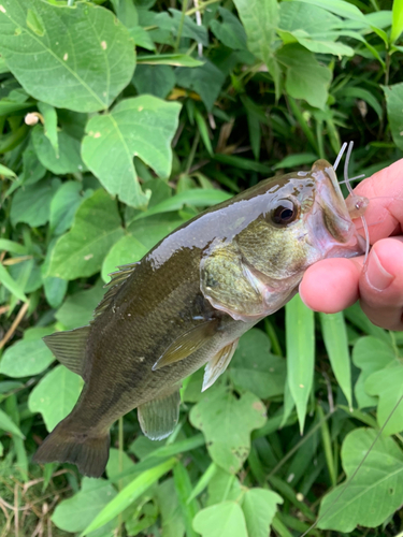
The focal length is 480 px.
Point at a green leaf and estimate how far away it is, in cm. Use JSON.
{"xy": [300, 353], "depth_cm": 25.9}
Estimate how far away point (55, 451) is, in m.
0.230
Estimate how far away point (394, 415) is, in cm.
23.6
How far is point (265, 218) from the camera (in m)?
0.174
